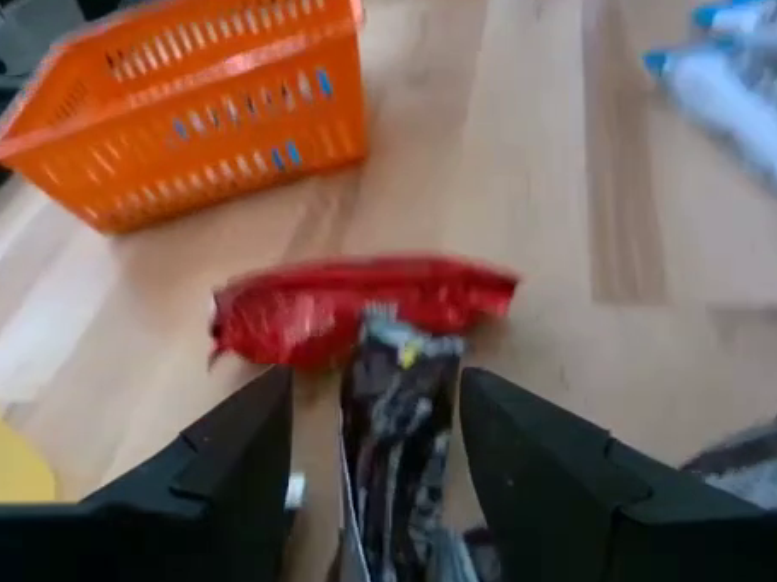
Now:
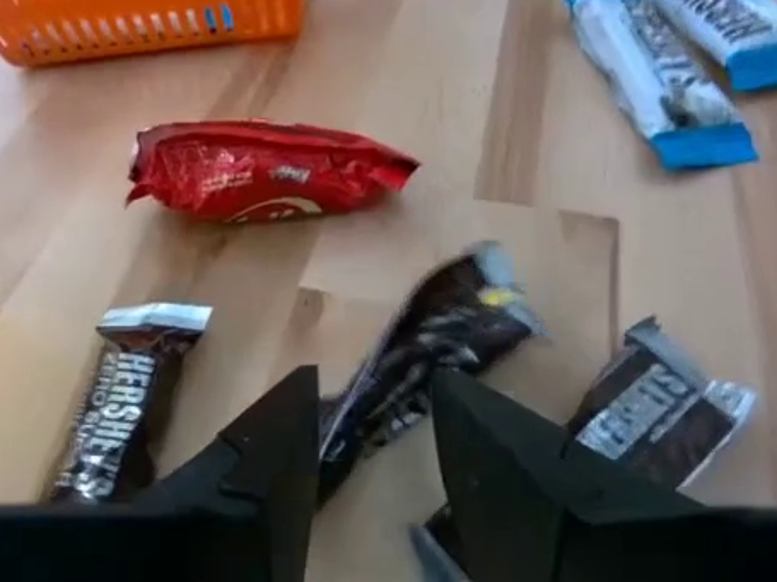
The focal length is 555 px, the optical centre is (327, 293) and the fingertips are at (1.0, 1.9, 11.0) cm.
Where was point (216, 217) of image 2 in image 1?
[306, 366]
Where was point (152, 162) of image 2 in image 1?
[231, 320]
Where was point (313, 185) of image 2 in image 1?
[404, 320]
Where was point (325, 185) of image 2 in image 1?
[418, 318]
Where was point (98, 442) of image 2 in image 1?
out of view
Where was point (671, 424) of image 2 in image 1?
out of view
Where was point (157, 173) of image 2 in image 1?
[238, 329]
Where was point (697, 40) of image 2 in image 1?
out of view
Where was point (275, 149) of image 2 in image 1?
[357, 288]
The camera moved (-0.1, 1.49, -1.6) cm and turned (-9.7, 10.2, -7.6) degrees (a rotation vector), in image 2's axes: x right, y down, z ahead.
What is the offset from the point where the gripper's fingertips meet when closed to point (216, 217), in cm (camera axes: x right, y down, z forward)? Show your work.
Match in image 1: (306, 366)
Lens distortion: small
Without the rotation = (306, 366) rotated by (9.7, -10.2, 7.6) degrees = (202, 262)
Parallax in y = 262 - 217 = 45 px
Pixels from centre = 262 - 293 = -31 px
Depth = (focal length * move down - pixels from centre * move ahead) / parallax = (555 * 1.49 - (-31) * (-1.6)) / 45 = (826.95 - 49.6) / 45 = 777.35 / 45 = 17.3 cm
Right of the camera = (x - centre x) * depth / focal length = (216 - 327) * 17.3 / 555 = -3.5 cm
Down from the camera = (y - centre y) * depth / focal length = (217 - 293) * 17.3 / 555 = -2.4 cm
From the fingertips = (right, down, depth) - fingertips = (-3.5, -2.4, 17.3) - (1.0, 1.9, 11.0) = (-4.5, -4.3, 6.3) cm
Is that point where the fingertips would close? no
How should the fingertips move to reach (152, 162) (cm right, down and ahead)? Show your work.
Match in image 1: (231, 320)
Lens distortion: small
Without the rotation = (231, 320) rotated by (9.7, -10.2, 7.6) degrees = (127, 204)
Parallax in y = 204 - 162 = 42 px
Pixels from centre = 204 - 293 = -89 px
Depth = (focal length * move down - pixels from centre * move ahead) / parallax = (555 * 1.49 - (-89) * (-1.6)) / 42 = (826.95 - 142.4) / 42 = 684.55 / 42 = 16.3 cm
Right of the camera = (x - centre x) * depth / focal length = (152 - 327) * 16.3 / 555 = -5.1 cm
Down from the camera = (y - centre y) * depth / focal length = (162 - 293) * 16.3 / 555 = -3.8 cm
From the fingertips = (right, down, depth) - fingertips = (-5.1, -3.8, 16.3) - (1.0, 1.9, 11.0) = (-6.1, -5.7, 5.3) cm
Is that point where the fingertips would close? no
